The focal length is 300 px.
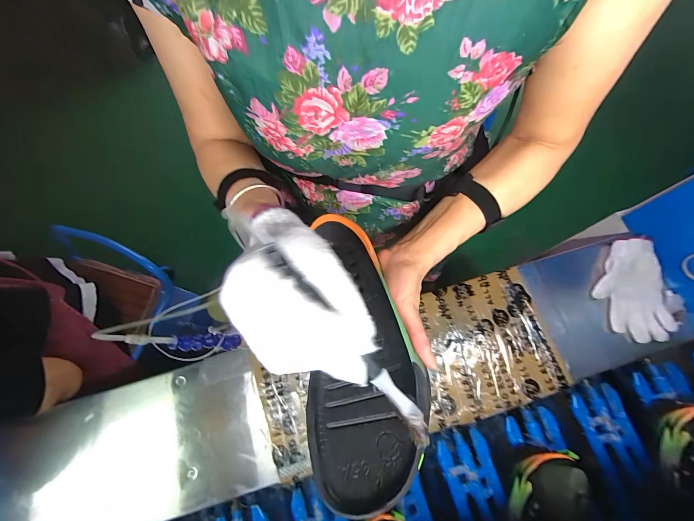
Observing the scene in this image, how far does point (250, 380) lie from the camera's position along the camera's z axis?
0.561m

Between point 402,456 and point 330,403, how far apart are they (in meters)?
0.067

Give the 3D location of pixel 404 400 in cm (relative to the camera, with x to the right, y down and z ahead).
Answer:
(3.9, 9.4, 19.9)

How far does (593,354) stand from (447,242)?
54.7 centimetres

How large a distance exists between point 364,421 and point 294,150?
22.6 centimetres

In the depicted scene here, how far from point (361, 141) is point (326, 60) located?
0.071 m

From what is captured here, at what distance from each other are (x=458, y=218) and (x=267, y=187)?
20.8cm

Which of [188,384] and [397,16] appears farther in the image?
[188,384]

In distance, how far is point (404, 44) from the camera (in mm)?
170

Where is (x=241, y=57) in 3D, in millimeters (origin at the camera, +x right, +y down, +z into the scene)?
(-68, -130, 191)

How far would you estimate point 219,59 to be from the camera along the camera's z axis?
20.0 centimetres

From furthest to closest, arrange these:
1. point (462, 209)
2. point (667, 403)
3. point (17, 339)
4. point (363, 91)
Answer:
1. point (17, 339)
2. point (667, 403)
3. point (462, 209)
4. point (363, 91)

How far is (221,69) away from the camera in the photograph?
0.205m

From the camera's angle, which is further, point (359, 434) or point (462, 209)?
point (462, 209)

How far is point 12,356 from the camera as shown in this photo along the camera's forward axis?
2.417 feet

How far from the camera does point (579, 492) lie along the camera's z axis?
42.9 centimetres

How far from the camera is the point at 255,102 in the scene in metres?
0.216

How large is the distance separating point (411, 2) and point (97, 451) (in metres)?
1.140

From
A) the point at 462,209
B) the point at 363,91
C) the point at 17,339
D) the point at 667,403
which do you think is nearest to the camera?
the point at 363,91

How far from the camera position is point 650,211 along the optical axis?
2.037 feet

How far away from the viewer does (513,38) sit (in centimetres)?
17.9

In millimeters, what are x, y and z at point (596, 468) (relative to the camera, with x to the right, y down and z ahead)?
(467, 389, 555)

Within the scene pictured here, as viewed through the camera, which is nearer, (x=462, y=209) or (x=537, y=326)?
(x=462, y=209)
